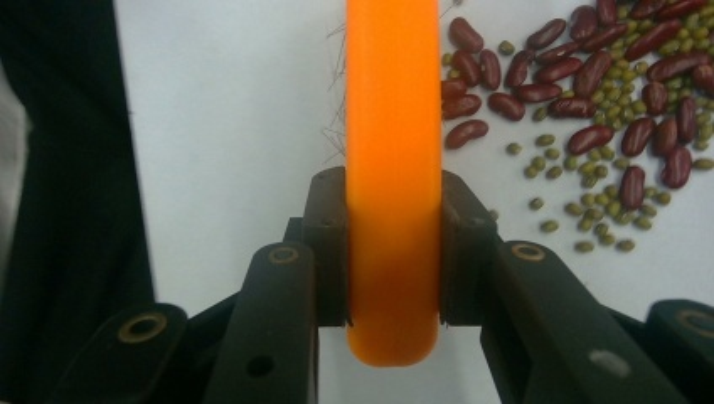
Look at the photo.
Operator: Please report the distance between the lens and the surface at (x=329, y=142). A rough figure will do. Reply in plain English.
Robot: The camera is separated from the surface at (x=329, y=142) by 0.16 meters.
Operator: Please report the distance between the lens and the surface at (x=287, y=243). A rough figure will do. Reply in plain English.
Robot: The camera is separated from the surface at (x=287, y=243) by 0.08 meters.
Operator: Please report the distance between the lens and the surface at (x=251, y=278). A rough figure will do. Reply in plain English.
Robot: The camera is separated from the surface at (x=251, y=278) by 0.07 meters.
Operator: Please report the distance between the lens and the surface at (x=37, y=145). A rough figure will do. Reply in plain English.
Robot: The camera is separated from the surface at (x=37, y=145) by 0.30 meters.
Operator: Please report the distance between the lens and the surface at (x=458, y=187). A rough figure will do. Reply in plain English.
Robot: The camera is separated from the surface at (x=458, y=187) by 0.10 meters.
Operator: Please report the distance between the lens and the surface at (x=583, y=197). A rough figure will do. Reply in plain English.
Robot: The camera is separated from the surface at (x=583, y=197) by 0.13 meters.
